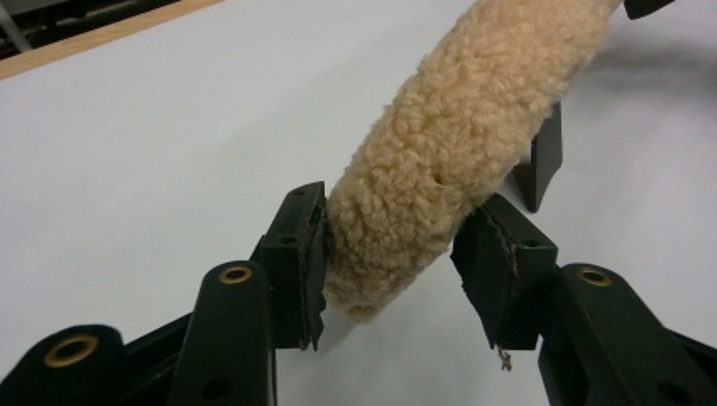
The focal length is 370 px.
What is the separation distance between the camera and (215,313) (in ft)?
0.20

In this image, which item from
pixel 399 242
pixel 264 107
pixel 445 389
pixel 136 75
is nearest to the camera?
pixel 399 242

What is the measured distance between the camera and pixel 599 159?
234mm

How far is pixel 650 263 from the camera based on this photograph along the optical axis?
0.18m

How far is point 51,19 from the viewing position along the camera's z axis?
5.095 ft

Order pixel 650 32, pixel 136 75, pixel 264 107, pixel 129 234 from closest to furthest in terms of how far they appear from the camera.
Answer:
pixel 129 234 < pixel 264 107 < pixel 136 75 < pixel 650 32

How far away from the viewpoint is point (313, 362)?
0.499 feet

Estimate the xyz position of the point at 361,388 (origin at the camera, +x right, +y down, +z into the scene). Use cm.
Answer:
(0.1, 7.4, 14.6)

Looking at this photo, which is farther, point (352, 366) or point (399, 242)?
point (352, 366)

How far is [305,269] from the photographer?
0.08 meters

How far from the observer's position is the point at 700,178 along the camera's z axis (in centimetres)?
22.3

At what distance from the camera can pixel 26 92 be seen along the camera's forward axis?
0.923ft

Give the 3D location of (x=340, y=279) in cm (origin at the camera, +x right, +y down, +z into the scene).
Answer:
(-0.5, 2.1, 9.9)

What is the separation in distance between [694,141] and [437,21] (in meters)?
0.23

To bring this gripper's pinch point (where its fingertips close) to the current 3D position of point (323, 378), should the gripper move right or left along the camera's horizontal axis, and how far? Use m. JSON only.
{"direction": "left", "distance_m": 0.024}

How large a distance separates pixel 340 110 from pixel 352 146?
0.129 ft

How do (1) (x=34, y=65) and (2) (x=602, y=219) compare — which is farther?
(1) (x=34, y=65)

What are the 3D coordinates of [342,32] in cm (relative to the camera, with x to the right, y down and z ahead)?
(-1.5, -16.0, 34.3)

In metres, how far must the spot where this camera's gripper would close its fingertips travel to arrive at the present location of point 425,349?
0.07

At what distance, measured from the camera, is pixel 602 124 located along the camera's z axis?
10.10 inches

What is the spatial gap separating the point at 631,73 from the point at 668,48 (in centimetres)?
7.1

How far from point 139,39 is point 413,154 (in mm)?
358

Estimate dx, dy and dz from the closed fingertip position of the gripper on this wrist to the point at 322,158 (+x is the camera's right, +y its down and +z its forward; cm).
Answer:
(-3.3, -3.6, 12.0)

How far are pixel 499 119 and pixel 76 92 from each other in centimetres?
32.6

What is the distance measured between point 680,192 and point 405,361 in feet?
0.64

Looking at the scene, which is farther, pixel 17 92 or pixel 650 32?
pixel 650 32

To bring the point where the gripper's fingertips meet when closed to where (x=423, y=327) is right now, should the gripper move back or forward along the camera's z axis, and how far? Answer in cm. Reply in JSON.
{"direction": "forward", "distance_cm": 4.9}
